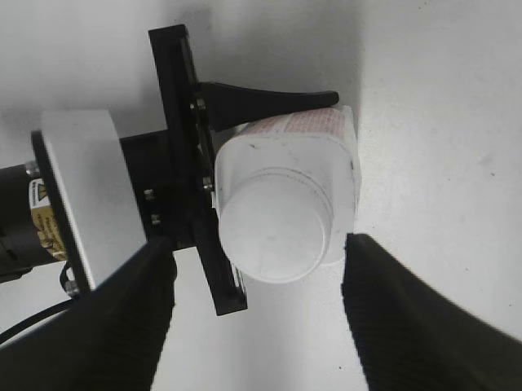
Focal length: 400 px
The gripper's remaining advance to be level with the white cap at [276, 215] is 1.1 centimetres.
